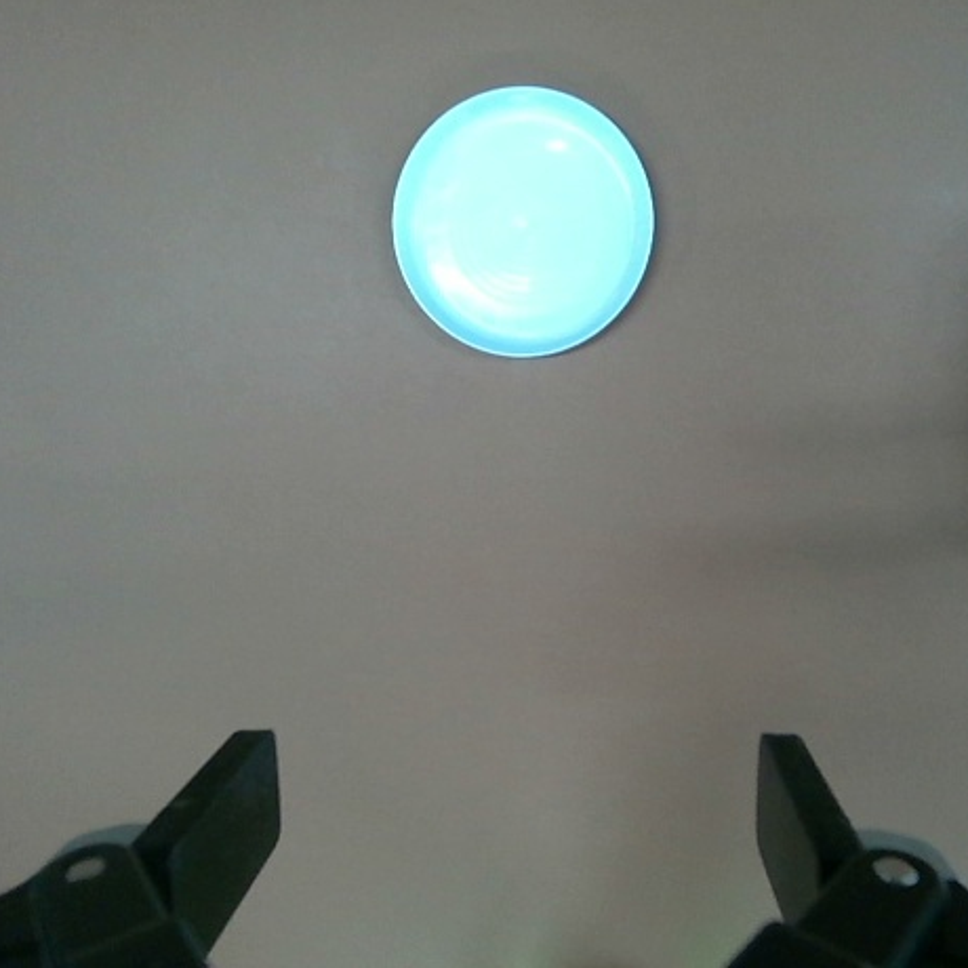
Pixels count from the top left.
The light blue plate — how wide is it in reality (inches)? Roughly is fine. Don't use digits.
seven inches
